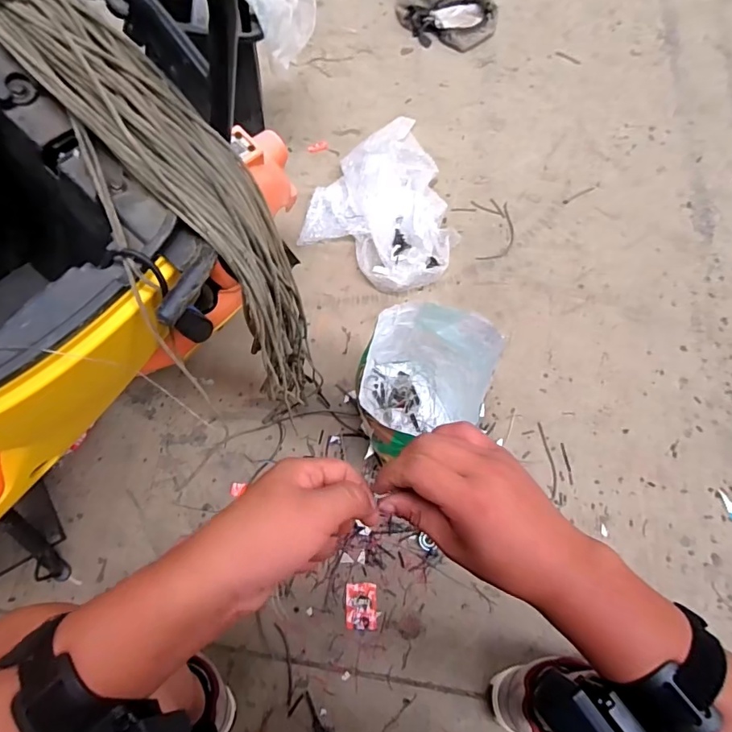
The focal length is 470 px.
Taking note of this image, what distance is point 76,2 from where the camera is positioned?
372 millimetres

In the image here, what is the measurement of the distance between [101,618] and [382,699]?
0.64 metres

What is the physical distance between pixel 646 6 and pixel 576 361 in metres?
1.36

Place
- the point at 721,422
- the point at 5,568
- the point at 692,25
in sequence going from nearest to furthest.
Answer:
the point at 5,568 → the point at 721,422 → the point at 692,25

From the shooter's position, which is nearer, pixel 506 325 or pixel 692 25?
pixel 506 325

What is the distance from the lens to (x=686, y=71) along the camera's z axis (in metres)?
1.52

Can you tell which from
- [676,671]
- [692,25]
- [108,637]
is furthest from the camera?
[692,25]

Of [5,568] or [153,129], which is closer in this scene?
[153,129]

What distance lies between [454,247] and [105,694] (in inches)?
41.37

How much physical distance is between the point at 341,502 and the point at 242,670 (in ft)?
2.05

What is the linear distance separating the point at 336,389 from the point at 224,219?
559 mm

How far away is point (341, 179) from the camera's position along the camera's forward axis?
115.8 centimetres

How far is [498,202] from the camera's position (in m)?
1.21

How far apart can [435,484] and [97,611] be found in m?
0.20

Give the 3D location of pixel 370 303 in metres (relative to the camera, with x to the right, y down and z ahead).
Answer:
(0.005, -0.134, 1.037)

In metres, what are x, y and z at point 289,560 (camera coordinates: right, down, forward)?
(-0.042, 0.106, 0.250)

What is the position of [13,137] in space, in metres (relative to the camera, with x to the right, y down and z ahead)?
(-0.308, -0.199, 0.399)

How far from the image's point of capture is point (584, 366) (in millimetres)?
1027

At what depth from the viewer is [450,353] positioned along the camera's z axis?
0.86 meters

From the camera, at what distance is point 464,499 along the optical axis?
281 millimetres

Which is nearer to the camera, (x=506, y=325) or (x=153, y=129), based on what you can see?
(x=153, y=129)

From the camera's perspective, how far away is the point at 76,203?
0.42 metres

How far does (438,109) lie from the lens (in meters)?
1.35
